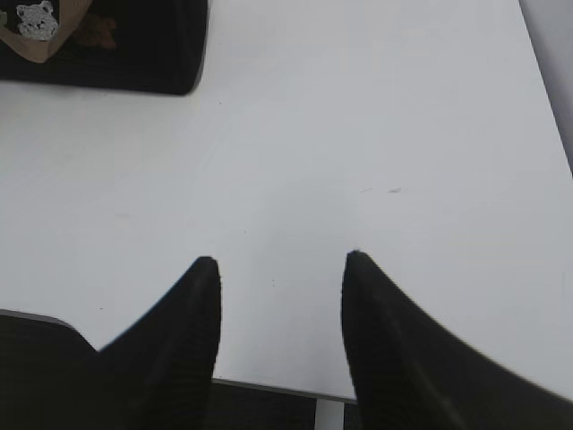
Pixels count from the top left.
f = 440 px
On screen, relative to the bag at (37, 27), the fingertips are lower.
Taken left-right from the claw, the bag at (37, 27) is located 21.0 cm left.
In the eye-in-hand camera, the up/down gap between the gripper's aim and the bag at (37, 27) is 5.0 cm up.
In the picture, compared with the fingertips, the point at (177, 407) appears lower.
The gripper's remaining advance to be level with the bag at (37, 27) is 32.1 cm.
